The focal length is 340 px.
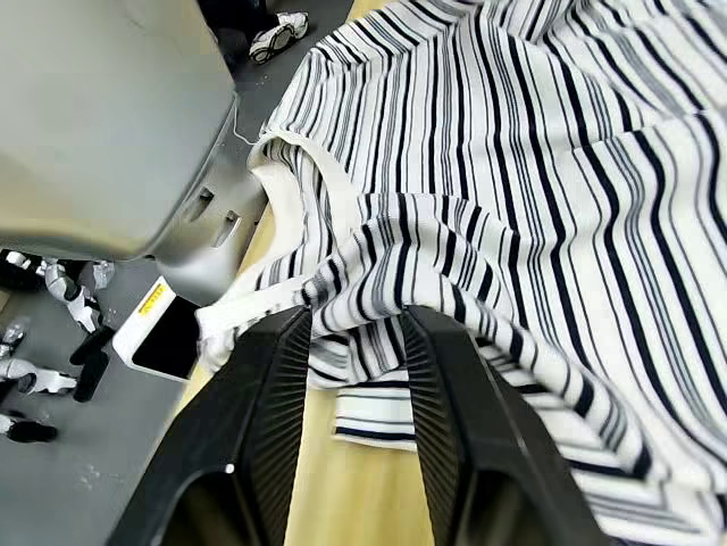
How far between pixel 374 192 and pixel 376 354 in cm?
10.6

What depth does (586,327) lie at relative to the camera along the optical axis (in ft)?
0.451

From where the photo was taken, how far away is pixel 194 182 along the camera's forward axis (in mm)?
191

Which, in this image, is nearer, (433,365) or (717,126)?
(433,365)

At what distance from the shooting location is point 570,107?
181mm

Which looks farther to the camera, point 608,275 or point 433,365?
point 608,275

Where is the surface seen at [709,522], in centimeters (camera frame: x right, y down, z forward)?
(10.3, 6.8, 9.9)

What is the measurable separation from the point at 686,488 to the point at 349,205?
0.634 ft

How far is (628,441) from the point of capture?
4.47 inches

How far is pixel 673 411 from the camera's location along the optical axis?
0.116m

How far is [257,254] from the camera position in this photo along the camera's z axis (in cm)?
24.2

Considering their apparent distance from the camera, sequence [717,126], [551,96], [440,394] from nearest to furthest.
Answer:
[440,394], [717,126], [551,96]

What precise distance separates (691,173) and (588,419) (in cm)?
11.2

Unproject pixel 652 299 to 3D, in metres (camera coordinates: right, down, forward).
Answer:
(0.111, 0.003, 0.132)

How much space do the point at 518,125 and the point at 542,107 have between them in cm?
1.6

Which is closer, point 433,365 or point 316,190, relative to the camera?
point 433,365

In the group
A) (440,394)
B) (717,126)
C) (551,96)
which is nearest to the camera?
(440,394)

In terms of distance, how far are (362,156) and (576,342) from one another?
0.176m

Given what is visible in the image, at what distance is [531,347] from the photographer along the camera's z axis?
132 millimetres

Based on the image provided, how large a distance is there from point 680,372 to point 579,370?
0.032m

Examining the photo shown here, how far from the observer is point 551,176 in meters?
0.173

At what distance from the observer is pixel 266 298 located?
196 millimetres

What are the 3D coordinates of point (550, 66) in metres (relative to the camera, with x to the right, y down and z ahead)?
(0.108, -0.129, 0.198)
